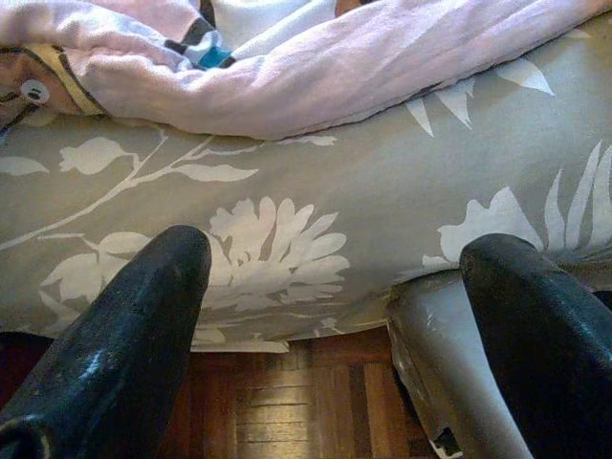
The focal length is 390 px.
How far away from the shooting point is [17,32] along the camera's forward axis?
7.10 inches

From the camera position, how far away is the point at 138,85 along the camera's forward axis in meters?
0.186

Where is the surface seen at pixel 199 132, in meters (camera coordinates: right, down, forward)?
(-0.059, -0.049, 0.208)

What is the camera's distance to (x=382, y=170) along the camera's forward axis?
0.693 ft

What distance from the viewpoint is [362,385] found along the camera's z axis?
0.572 m

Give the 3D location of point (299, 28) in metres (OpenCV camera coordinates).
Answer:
(-0.005, -0.100, 0.199)

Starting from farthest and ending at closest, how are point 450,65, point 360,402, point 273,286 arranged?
1. point 360,402
2. point 273,286
3. point 450,65

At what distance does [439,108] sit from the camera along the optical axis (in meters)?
0.207

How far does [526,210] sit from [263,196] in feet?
0.467

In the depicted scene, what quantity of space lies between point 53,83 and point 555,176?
0.260m

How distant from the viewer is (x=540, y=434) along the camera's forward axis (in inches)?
2.76

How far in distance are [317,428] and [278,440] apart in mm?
61

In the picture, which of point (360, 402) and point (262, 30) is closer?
point (262, 30)

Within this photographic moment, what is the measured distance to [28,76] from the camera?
0.628 feet

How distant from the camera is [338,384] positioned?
1.895ft

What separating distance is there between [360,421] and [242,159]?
1.581 ft

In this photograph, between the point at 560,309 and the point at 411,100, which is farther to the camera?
the point at 411,100

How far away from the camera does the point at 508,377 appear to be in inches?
3.17

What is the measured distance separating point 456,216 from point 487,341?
0.132 metres

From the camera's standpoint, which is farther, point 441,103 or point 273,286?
point 273,286

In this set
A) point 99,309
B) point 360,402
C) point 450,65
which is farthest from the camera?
point 360,402

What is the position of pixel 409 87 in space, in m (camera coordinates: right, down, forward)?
(0.051, -0.070, 0.200)

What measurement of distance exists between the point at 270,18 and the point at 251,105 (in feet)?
0.178
